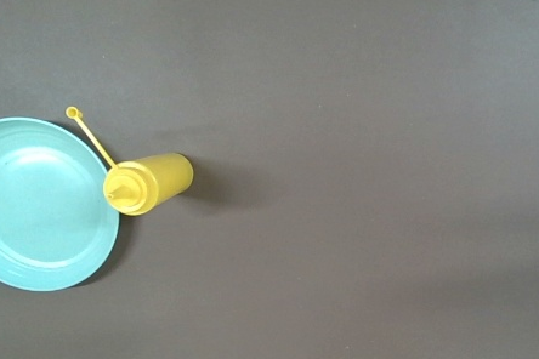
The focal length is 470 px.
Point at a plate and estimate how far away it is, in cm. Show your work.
Location: (28, 212)
Edges: (3, 119), (52, 290)
Span in pixels = sqrt((52 - 3)**2 + (290 - 119)**2) = 178 px
True span ~ 19.8 cm
Distance = focal length * true span / span in pixels = 470 * 19.8 / 178 = 52.3 cm
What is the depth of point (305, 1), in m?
0.498
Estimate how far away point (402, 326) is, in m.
0.589
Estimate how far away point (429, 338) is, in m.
0.593
